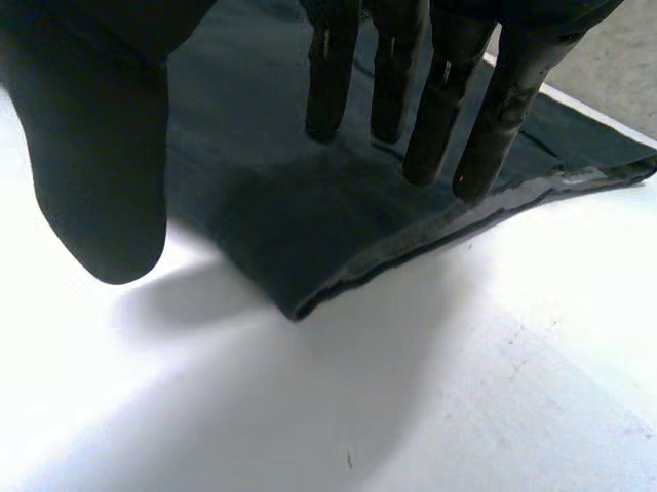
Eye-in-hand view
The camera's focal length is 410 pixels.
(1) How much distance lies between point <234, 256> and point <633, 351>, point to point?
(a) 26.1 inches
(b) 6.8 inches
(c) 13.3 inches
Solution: b
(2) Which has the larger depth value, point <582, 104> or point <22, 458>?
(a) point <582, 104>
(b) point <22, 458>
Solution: a
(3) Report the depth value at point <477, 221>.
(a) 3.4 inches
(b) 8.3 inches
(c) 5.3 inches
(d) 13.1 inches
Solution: b
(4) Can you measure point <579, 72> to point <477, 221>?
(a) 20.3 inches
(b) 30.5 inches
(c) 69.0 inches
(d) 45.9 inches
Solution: a
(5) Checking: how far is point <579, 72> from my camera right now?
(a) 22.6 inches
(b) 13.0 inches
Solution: a
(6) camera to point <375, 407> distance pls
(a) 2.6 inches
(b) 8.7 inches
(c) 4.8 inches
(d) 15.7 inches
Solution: c
